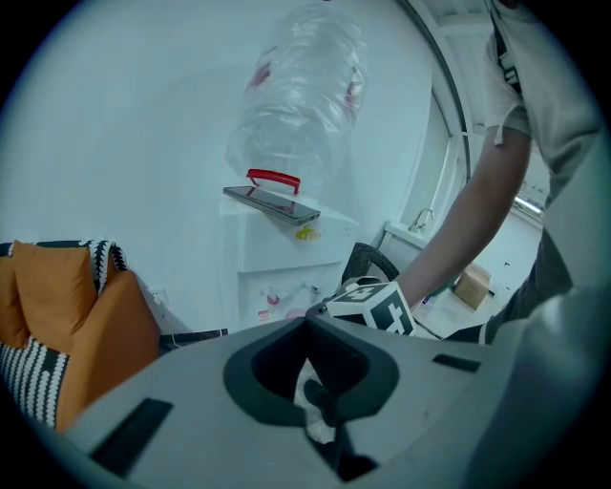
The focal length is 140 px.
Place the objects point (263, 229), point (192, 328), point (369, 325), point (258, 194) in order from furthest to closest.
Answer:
point (192, 328) > point (258, 194) > point (263, 229) > point (369, 325)

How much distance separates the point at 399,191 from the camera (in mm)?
898

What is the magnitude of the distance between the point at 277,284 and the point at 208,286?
40.7 centimetres

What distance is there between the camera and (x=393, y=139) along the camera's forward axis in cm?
65.5

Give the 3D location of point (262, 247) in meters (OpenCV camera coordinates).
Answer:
(-0.067, 0.005, 0.222)

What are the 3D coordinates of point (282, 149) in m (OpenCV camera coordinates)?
(-0.038, -0.163, 0.219)

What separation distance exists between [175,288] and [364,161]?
102.7cm

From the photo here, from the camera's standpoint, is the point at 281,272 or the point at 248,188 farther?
the point at 281,272

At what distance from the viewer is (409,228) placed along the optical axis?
3.597ft

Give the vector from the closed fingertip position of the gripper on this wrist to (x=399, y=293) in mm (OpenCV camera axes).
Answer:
(98, 2, 29)

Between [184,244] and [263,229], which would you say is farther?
[184,244]

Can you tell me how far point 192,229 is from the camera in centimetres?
41.3

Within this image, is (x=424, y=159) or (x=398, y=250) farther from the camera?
(x=424, y=159)

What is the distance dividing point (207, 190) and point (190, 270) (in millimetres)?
309

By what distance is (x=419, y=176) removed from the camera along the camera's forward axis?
117.8 cm

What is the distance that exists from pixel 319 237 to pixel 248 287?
0.176 meters

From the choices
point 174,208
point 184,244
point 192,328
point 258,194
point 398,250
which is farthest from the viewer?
point 398,250

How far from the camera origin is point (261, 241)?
8.53 inches

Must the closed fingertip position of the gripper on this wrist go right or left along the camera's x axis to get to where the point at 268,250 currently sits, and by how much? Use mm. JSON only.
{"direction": "left", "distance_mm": 66}

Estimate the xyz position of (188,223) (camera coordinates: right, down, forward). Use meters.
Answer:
(-0.382, -0.071, 0.399)

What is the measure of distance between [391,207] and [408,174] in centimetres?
29.8

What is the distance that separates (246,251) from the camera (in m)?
0.214

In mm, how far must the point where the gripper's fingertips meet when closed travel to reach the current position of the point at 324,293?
306

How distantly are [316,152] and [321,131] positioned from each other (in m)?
0.038

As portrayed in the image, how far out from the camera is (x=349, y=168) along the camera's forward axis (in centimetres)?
60.5

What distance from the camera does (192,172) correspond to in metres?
0.344

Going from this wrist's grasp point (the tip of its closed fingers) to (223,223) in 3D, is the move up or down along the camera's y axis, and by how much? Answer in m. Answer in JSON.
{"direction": "up", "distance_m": 0.083}
